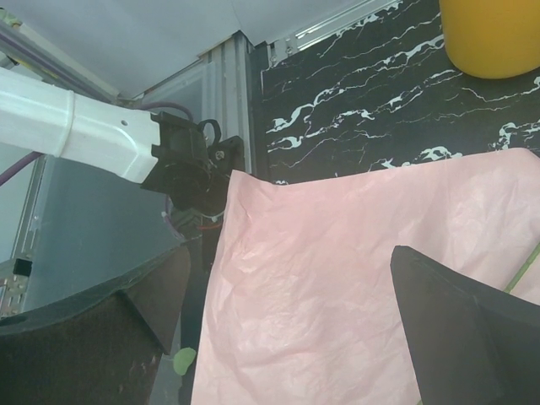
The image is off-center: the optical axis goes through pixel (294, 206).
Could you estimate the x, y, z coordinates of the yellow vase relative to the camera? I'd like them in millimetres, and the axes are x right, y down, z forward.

(194, -158, 331)

